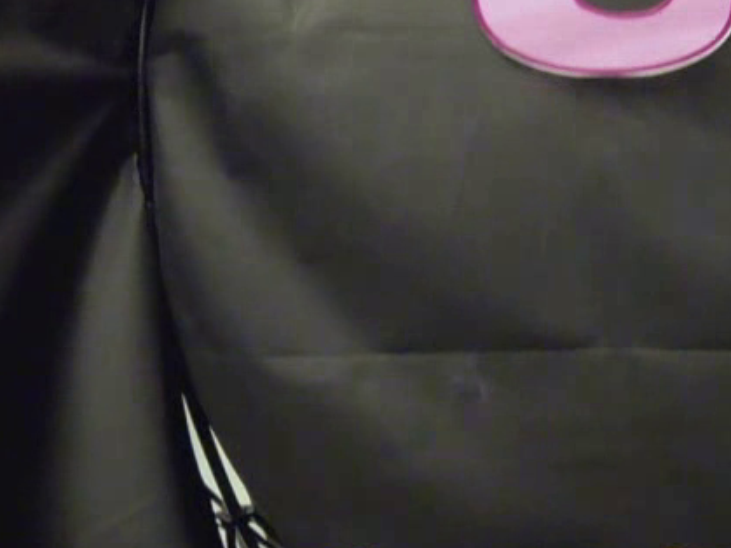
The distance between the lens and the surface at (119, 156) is 567 mm.
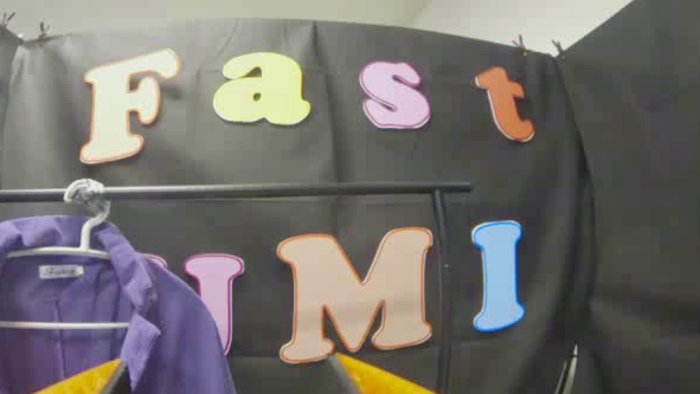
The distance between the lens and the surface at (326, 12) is 2120 mm.
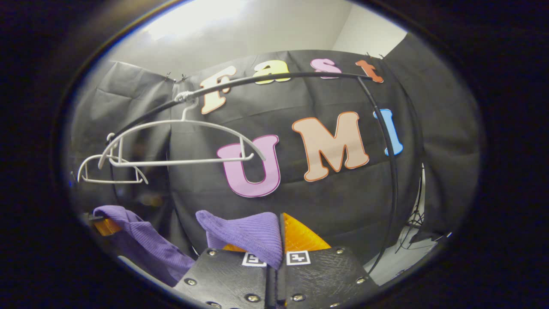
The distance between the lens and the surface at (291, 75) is 258 mm.
